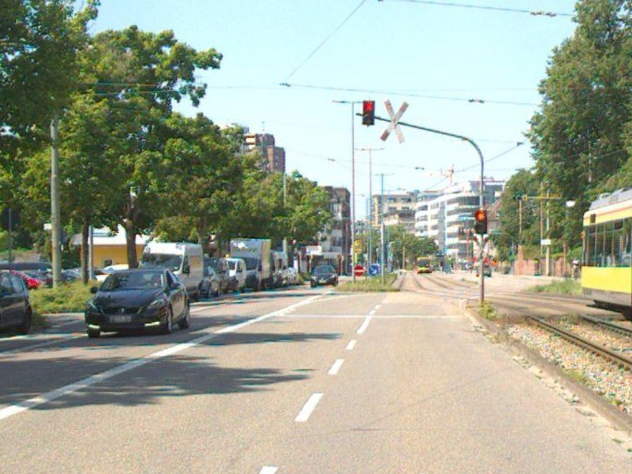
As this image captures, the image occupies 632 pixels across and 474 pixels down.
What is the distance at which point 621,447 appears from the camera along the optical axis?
11.7 metres

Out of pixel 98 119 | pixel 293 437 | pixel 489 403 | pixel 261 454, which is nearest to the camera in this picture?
pixel 261 454

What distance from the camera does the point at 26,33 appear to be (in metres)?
36.5

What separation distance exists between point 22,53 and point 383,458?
29.7 meters

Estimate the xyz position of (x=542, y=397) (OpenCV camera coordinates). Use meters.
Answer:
(2.60, 1.75, 16.34)

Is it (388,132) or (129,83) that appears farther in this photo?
(129,83)

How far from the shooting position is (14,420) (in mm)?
14105

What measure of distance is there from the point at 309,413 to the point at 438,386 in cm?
348

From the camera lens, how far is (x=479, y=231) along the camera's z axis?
4520cm

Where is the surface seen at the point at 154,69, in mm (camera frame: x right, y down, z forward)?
(-7448, -7363, 67308)

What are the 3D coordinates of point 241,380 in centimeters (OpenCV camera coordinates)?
(-95, 177, 1871)

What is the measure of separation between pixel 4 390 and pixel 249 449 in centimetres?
670

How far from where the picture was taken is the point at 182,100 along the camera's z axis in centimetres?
6878

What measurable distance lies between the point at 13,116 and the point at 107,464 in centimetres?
2830

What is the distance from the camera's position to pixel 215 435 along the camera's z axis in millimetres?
12867

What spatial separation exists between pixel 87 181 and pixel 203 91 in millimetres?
13380

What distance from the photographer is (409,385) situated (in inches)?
699

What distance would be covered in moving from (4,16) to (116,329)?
7.85 metres

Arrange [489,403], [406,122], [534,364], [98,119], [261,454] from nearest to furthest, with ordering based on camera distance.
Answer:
[261,454]
[489,403]
[534,364]
[406,122]
[98,119]

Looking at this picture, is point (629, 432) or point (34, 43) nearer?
point (629, 432)

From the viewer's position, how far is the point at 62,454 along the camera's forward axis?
37.9 ft

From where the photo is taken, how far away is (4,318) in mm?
34510

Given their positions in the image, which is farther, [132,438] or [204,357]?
[204,357]
